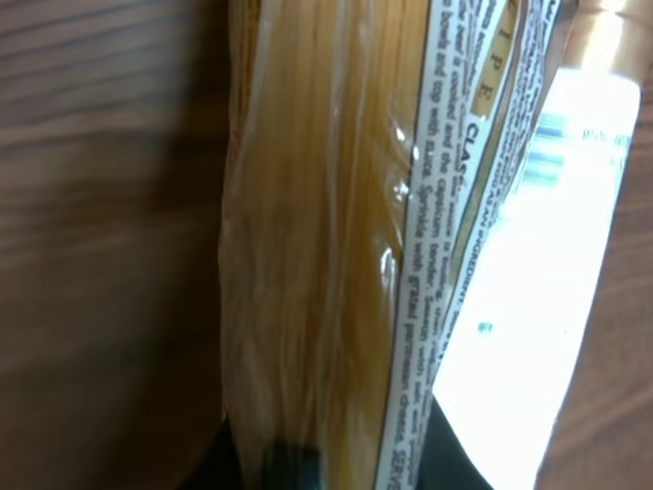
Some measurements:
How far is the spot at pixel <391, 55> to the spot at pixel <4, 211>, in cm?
12.7 centimeters
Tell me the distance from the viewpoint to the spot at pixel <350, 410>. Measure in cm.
6.9 centimeters
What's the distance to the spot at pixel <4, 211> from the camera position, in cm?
13.3 centimeters
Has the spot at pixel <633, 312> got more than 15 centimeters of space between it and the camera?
yes
